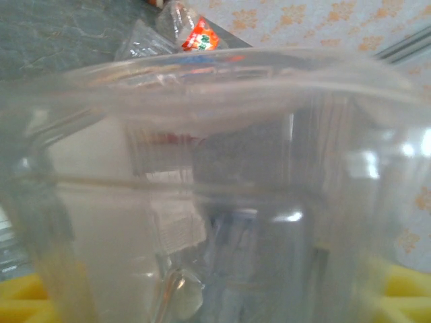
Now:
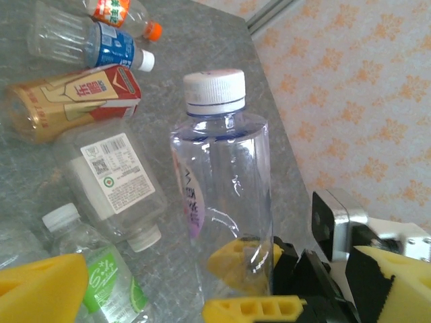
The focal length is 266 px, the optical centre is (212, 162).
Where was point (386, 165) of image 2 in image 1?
out of view
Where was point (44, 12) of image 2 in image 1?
[141, 30]
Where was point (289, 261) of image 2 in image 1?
moved
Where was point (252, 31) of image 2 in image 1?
hidden
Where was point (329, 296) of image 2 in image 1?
moved
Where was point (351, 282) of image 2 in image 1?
on the gripper
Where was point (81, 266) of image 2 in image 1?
moved
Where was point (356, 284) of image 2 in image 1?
on the gripper
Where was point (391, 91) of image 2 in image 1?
out of view
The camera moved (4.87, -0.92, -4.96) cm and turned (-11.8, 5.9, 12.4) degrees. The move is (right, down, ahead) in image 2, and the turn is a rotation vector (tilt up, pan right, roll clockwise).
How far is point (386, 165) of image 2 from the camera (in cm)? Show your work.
In image 1: out of view, so can't triangulate
Estimated depth ≈ 58.2 cm
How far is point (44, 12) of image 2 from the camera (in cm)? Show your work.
In image 1: (141, 30)
Lens distortion: small
Corrected for the turn = (141, 30) rotated by (11.8, -5.9, -12.4) degrees = (60, -28)
Disparity in y = -28 - 12 = -40 px
Pixels from centre = -28 - 162 = -190 px
Depth = (focal length * move down - pixels from centre * move ahead) / disparity = (266 * (-0.92) - (-190) * (-4.96)) / (-40) = (-244.72 - 942.4) / (-40) = -1187.12 / (-40) = 29.7 cm
